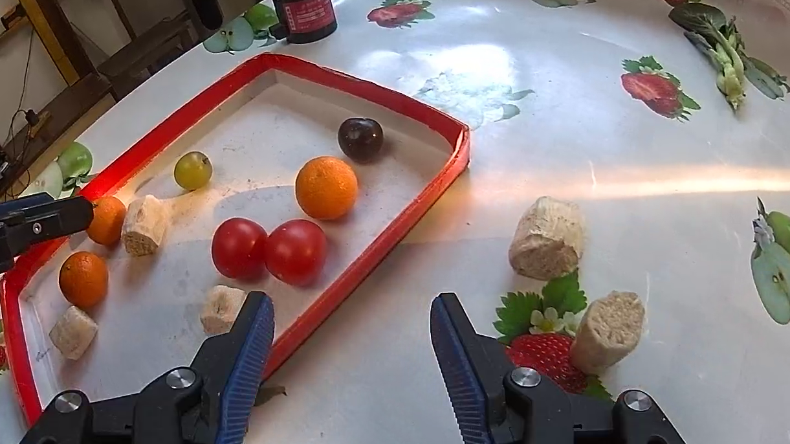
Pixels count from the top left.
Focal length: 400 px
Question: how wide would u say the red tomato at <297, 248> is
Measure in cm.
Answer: I'd put it at 3.0 centimeters.

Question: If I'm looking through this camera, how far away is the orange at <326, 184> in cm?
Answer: Estimated at 20.8 centimeters.

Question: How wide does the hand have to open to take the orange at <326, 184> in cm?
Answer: Around 3.4 centimeters across.

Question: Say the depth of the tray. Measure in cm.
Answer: Maybe 30.8 centimeters.

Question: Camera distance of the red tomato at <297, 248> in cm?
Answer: About 19.0 centimeters.

